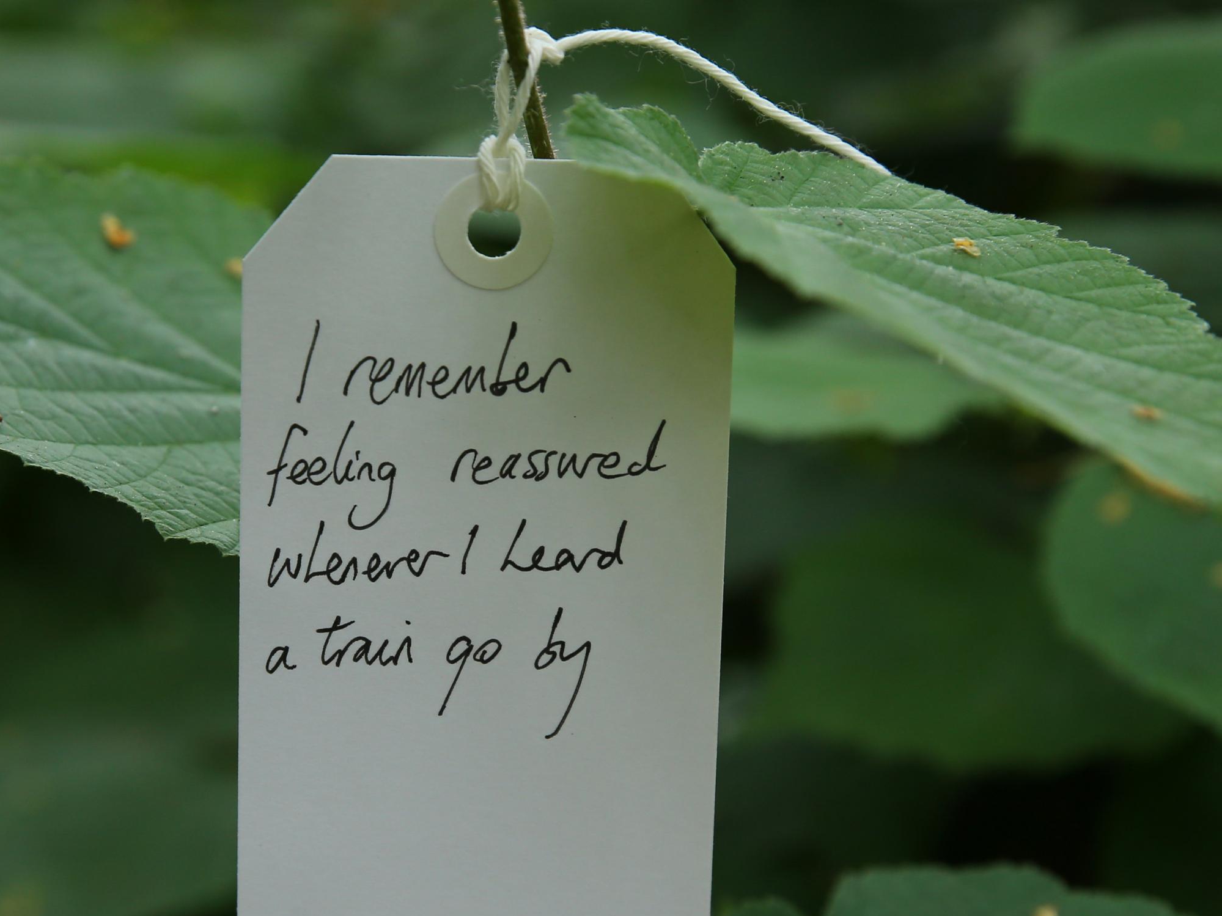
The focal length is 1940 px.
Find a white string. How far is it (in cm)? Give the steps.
Location: (555, 55)
Edges: (493, 110), (883, 166)
Size in the image = sqrt((883 - 493)^2 + (166 - 110)^2) = 394 px
True size ≈ 5.0 cm
Depth = focal length * true size / size in the image = 1940 * 5.0 / 394 = 24.6 cm
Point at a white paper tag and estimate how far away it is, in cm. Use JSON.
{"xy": [480, 634], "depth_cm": 25.3}
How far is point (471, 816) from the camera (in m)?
0.26
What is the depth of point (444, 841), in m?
0.26
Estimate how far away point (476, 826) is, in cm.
25.7
